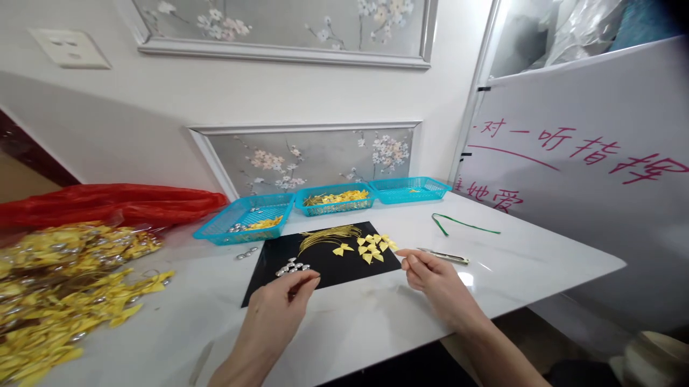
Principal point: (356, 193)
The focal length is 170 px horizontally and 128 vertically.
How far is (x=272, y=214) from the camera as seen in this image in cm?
59.6

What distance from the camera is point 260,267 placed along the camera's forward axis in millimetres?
367

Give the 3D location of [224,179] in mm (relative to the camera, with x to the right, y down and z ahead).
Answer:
(-461, -66, 597)

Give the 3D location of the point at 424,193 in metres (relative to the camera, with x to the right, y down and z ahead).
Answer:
(0.283, -0.004, 0.712)

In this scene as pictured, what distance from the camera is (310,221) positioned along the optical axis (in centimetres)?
53.6

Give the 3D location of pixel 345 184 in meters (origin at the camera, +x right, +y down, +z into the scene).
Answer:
(-0.050, -0.054, 0.738)

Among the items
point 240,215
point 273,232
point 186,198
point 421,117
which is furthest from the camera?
point 421,117

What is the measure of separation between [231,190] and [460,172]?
39.00 inches

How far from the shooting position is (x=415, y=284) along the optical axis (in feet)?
0.87

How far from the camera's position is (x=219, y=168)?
57.5 cm

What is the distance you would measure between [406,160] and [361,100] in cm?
35.1

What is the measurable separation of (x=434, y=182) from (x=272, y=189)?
0.66 metres

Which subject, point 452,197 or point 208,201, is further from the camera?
point 452,197

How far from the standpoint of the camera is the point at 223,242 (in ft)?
1.46

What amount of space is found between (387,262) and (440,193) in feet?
1.58

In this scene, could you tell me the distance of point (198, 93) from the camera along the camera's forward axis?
46.3 cm

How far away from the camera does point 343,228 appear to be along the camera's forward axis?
484 mm

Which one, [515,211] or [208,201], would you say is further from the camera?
[515,211]

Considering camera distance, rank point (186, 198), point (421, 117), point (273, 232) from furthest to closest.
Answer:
point (421, 117) > point (186, 198) > point (273, 232)

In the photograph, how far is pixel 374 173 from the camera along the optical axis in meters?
0.75

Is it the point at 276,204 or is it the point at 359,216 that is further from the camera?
the point at 276,204

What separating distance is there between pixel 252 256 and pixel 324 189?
1.342 ft

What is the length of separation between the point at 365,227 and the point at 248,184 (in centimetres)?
48.6
